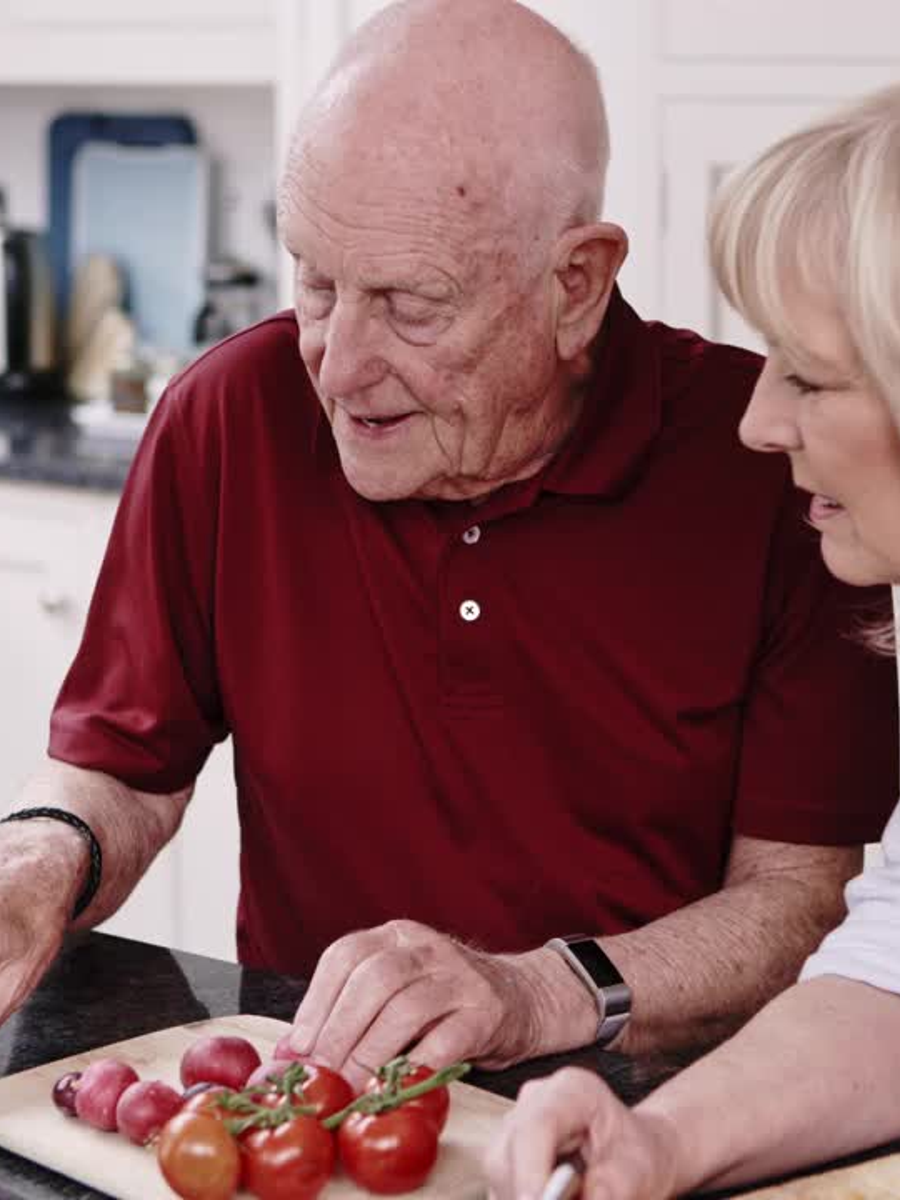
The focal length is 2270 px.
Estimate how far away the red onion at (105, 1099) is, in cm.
118.2
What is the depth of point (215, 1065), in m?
1.226
